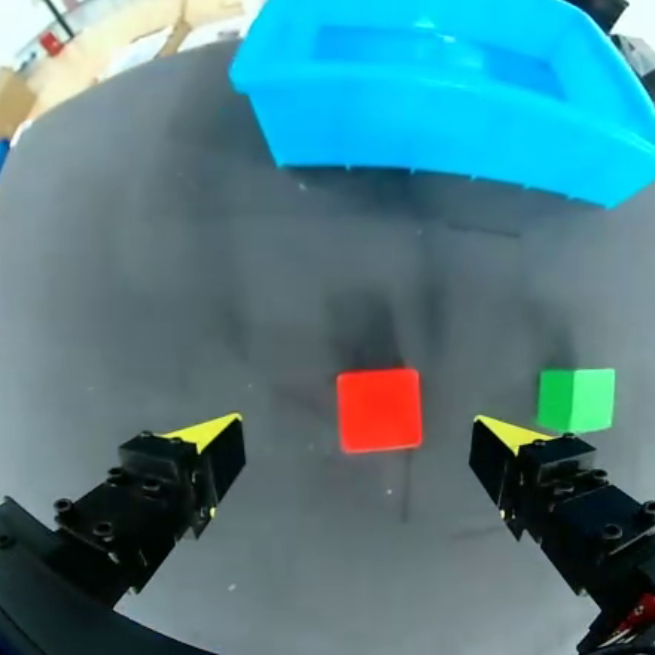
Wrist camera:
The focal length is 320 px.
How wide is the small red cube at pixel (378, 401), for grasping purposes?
30mm
